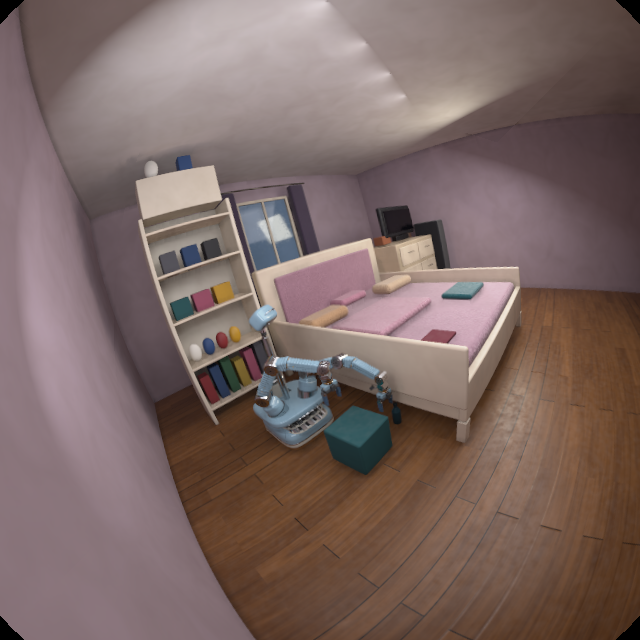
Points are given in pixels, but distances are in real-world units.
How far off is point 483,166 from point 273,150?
10.939ft

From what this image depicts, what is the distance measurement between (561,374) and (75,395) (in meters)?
3.11

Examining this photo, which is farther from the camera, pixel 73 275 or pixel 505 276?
pixel 505 276

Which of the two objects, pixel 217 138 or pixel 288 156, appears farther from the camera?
pixel 288 156

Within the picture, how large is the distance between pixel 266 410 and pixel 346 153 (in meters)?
3.86

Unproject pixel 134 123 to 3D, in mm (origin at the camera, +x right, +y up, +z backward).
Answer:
(-1358, 1439, -1192)

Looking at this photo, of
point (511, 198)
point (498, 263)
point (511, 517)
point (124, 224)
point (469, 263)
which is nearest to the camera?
point (511, 517)

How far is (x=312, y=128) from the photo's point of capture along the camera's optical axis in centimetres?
241.7

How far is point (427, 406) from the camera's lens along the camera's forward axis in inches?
61.01

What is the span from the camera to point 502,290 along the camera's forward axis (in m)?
2.19

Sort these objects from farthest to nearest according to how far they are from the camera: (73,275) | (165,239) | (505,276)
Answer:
(505,276) → (165,239) → (73,275)

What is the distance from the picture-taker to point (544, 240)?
9.671 ft

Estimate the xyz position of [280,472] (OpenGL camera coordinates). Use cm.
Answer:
(-27.4, -105.7, -159.7)

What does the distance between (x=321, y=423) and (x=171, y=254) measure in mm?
1939

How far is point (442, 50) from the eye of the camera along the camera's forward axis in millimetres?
1059

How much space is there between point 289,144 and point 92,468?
348.6 cm

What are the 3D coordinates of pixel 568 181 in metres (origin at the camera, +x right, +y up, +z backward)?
(3.684, 2.053, -2.238)

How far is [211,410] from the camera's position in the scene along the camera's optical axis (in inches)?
90.05

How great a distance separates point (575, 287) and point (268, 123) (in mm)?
4841

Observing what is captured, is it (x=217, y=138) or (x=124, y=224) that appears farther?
(x=124, y=224)

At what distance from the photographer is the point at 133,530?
536mm

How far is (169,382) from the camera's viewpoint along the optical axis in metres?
3.24

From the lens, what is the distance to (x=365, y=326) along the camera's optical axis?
2.12 meters
